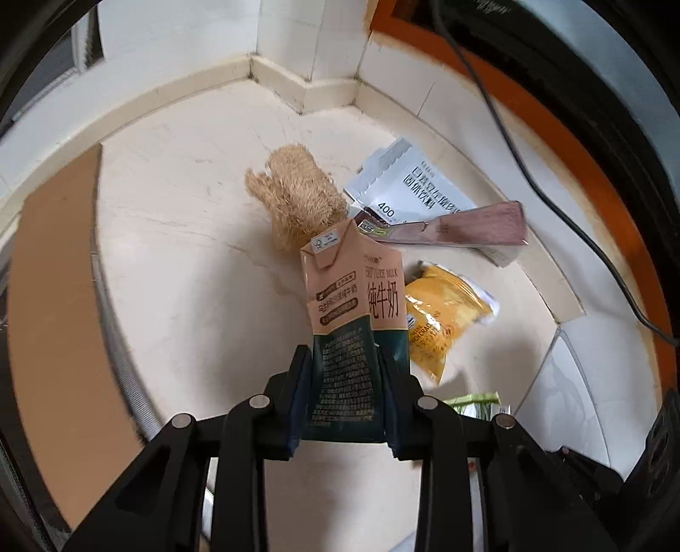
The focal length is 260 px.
- true distance the loofah at (293, 204) to the yellow snack bag at (442, 316): 10.9 cm
- nearest pick (the tan-and-green milk carton at (355, 322), the loofah at (293, 204)): the tan-and-green milk carton
- range the pale desk at (178, 271) to the tan-and-green milk carton at (355, 322): 13.4 cm
- which farther the point at (336, 307) or the yellow snack bag at (442, 316): the yellow snack bag at (442, 316)
